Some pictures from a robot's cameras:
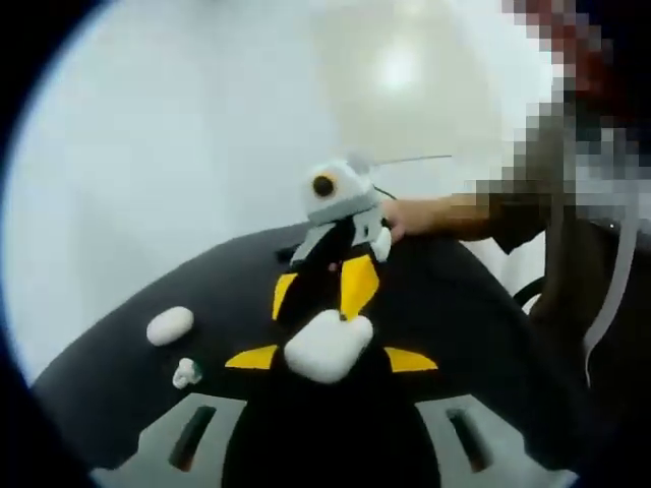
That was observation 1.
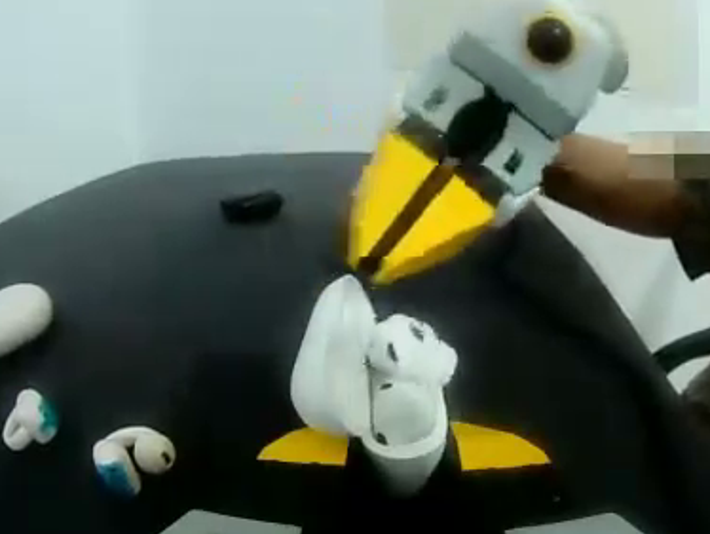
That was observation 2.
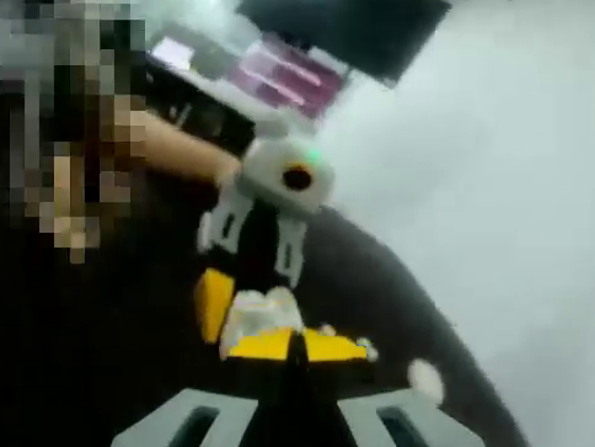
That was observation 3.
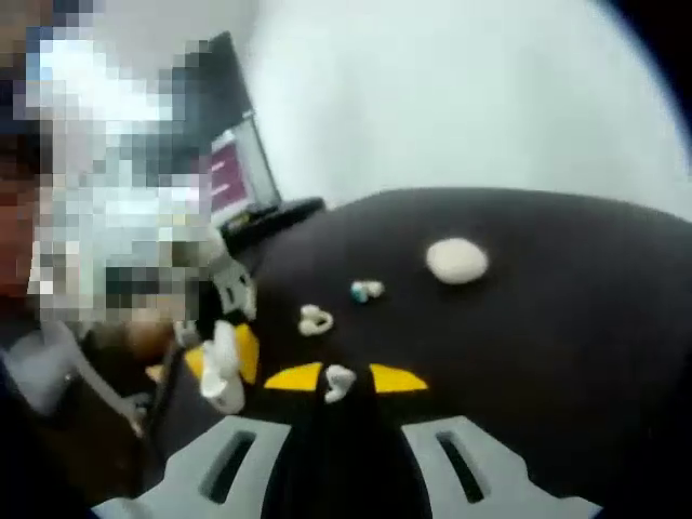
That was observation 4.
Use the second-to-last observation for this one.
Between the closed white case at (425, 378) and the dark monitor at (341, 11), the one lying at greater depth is the dark monitor.
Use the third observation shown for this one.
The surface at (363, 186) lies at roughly 1194 mm from the camera.
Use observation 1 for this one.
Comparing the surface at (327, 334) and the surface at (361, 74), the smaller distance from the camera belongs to the surface at (327, 334).
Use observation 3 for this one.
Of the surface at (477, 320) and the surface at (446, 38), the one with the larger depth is the surface at (446, 38).
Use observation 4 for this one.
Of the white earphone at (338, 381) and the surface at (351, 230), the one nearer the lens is the white earphone at (338, 381).
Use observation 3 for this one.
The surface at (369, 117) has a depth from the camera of 1404 mm.
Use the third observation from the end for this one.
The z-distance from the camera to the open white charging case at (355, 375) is 93 mm.
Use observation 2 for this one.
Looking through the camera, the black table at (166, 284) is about 238 mm away.
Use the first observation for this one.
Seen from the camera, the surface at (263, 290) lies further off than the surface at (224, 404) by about 211 mm.
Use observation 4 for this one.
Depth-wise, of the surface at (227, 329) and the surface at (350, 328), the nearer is the surface at (227, 329).
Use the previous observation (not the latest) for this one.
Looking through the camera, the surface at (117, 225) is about 175 mm away.
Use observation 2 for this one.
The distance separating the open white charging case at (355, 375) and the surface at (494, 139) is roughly 149 mm.
